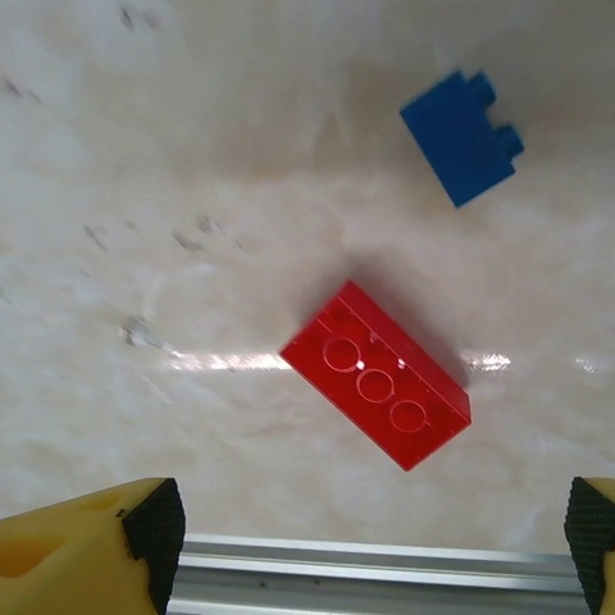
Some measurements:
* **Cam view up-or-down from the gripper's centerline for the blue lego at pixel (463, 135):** up
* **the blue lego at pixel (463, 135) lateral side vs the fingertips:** right
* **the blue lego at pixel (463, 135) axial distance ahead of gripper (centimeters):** 8
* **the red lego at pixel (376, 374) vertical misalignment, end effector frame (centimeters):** down 2
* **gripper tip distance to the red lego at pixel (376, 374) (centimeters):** 8
